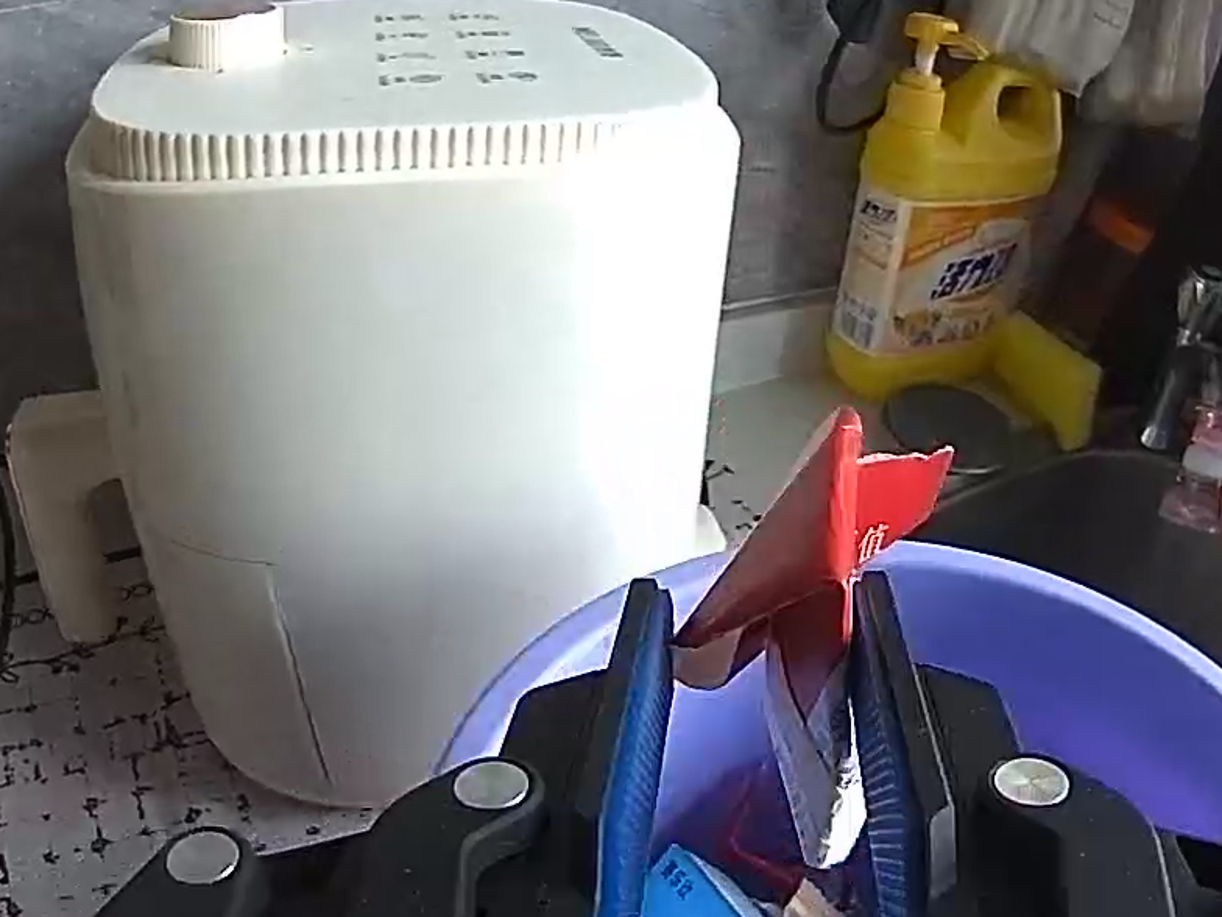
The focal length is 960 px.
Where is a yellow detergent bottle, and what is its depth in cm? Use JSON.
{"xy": [956, 170], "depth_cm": 54.6}
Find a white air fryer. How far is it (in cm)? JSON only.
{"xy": [402, 262], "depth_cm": 21.3}
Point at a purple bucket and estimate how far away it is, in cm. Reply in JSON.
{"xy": [1104, 691], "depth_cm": 22.8}
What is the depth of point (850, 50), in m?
0.537
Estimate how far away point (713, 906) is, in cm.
20.6
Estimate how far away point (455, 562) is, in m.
0.263
